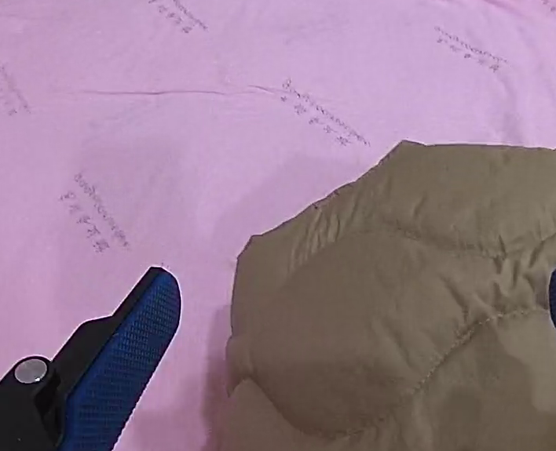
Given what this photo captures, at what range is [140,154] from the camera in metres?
0.410

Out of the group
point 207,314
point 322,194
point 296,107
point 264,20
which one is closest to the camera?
point 207,314

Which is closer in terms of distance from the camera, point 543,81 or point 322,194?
point 322,194

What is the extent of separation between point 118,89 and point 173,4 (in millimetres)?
136

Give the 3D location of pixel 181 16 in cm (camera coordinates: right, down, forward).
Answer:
(-11.7, -23.0, 50.4)

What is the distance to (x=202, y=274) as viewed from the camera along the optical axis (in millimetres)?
339

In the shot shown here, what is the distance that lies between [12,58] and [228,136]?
0.995 feet

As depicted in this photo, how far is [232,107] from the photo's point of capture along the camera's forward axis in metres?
0.440

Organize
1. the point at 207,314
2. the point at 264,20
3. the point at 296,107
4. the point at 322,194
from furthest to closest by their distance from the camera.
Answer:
the point at 264,20
the point at 296,107
the point at 322,194
the point at 207,314

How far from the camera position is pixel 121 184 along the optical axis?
1.283 feet

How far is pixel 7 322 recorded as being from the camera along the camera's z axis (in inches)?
12.07

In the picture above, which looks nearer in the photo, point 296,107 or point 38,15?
point 296,107

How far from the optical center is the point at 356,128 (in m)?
0.424

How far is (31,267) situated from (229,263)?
0.157m

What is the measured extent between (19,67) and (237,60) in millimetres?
264

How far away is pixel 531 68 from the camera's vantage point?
469 mm

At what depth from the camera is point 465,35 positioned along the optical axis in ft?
1.647

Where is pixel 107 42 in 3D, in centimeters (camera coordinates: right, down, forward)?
(-19.9, -19.4, 49.2)

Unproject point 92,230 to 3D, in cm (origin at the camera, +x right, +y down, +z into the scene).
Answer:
(-14.6, 0.9, 36.2)

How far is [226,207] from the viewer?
0.378m

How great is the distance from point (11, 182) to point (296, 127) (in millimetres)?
268

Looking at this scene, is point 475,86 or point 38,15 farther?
point 38,15

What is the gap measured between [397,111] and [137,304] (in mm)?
381
